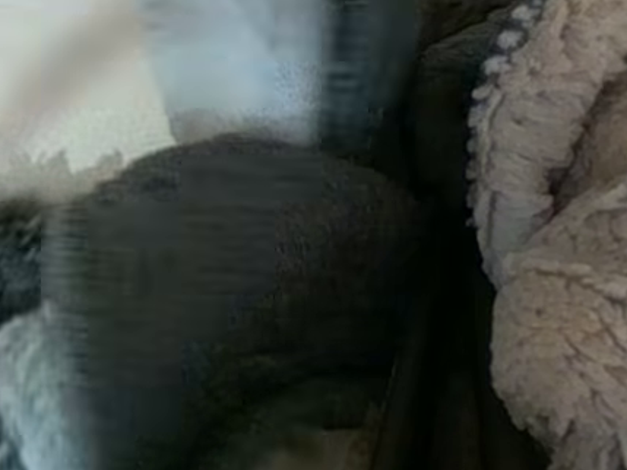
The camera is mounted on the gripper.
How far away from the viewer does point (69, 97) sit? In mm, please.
around 158 millimetres

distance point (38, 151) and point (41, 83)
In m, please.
around 0.011 metres

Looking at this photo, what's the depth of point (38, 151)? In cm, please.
around 15.9 centimetres

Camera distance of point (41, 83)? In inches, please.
around 6.2 inches

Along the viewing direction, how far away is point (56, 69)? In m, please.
around 0.158 metres

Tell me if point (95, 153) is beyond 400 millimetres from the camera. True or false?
false

